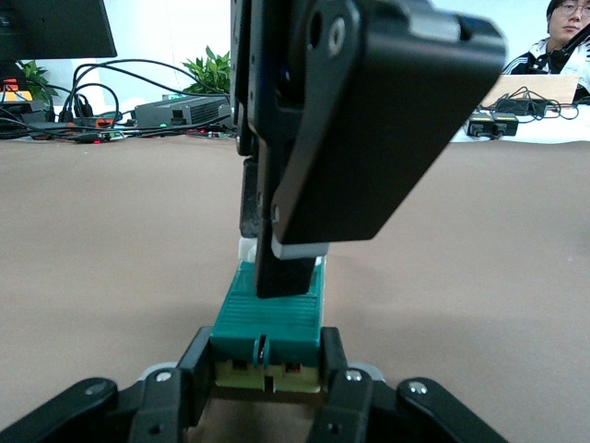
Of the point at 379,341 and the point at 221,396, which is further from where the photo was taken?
the point at 379,341

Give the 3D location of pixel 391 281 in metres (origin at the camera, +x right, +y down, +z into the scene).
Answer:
(0.059, 0.035, 0.224)

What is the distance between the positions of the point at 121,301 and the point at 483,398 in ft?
0.633

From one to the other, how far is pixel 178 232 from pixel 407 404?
9.33 inches

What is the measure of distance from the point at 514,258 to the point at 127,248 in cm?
28.0

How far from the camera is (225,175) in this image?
0.440m

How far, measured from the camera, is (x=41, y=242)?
281 millimetres

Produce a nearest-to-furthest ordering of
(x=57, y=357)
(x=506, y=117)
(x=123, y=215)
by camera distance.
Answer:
(x=57, y=357)
(x=123, y=215)
(x=506, y=117)

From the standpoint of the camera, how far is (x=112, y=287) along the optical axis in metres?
0.223

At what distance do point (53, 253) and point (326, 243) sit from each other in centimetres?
23.9

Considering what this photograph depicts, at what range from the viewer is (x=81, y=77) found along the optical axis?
28.79 inches

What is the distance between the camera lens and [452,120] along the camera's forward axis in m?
0.083

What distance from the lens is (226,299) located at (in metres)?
0.158

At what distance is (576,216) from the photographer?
1.019 ft

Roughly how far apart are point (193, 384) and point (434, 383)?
80 millimetres

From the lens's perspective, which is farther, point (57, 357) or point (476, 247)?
point (476, 247)

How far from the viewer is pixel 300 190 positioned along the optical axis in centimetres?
9.5

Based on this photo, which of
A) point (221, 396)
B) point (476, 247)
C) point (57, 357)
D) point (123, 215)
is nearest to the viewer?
point (221, 396)

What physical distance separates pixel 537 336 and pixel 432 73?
0.163 metres

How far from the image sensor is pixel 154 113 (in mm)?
713

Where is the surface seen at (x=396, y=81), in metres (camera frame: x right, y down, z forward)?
(0.020, -0.030, 0.073)

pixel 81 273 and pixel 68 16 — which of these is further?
pixel 68 16

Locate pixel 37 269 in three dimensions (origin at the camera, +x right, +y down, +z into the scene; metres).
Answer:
(-0.178, 0.030, 0.243)
